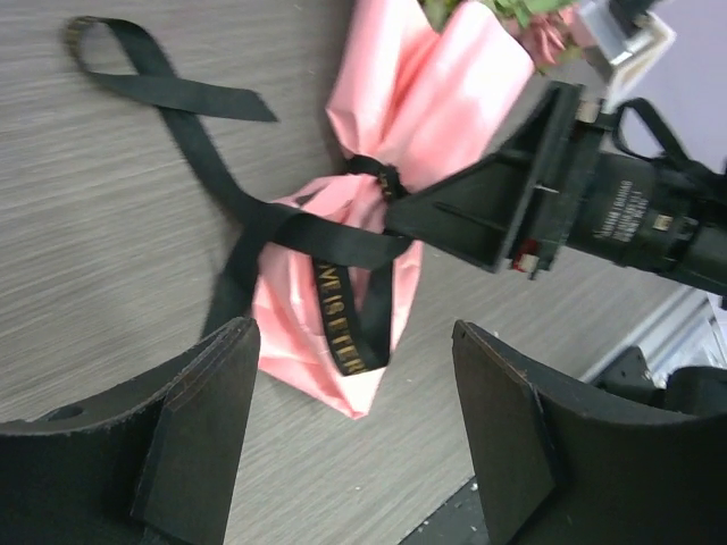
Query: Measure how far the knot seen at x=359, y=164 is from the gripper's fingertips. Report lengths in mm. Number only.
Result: 204
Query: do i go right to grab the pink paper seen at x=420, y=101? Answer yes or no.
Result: Yes
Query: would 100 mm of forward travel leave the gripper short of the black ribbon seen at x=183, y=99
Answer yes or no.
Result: Yes
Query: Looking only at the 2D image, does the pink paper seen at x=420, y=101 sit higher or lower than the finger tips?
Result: Higher
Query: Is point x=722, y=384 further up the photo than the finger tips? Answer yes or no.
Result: No
